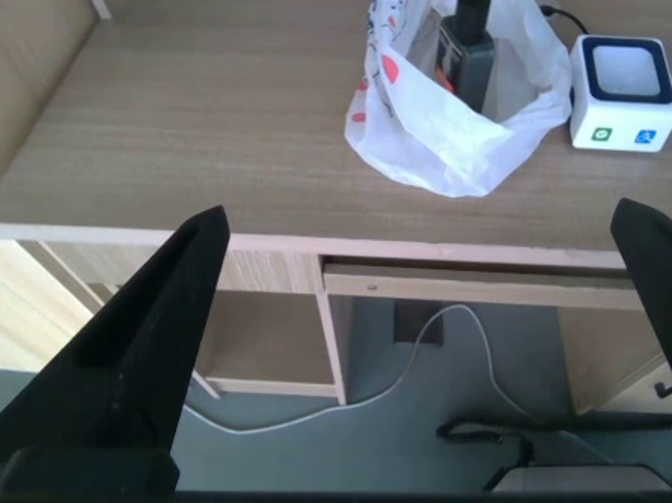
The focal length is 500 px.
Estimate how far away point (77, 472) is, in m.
0.07
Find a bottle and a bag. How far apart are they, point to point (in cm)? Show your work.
Bottle: at (467, 50), depth ≈ 46.5 cm
Bag: at (443, 149), depth ≈ 43.8 cm
Difference across the image ≈ 10.2 cm
Depth difference = 46.5 − 43.8 = 2.7 cm
Total distance = √(difference across the image² + depth difference²) = √(10.2² + 2.7²) = 10.6 cm
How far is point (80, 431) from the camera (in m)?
0.07
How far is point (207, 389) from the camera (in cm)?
102.4
